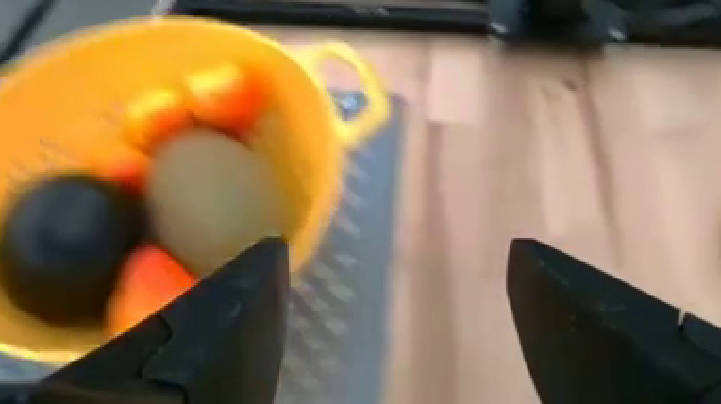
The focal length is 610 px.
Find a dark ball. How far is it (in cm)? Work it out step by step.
Position in the image: (74, 225)
Edges: (27, 312), (101, 180)
Apparent span = sqrt((101 - 27)^2 + (312 - 180)^2) = 151 px
True span: about 5.1 cm
Distance = focal length * true span / apparent span = 610 * 5.1 / 151 = 20.6 cm
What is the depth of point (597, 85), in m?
0.551
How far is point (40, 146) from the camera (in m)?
0.259
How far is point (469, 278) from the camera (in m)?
0.434
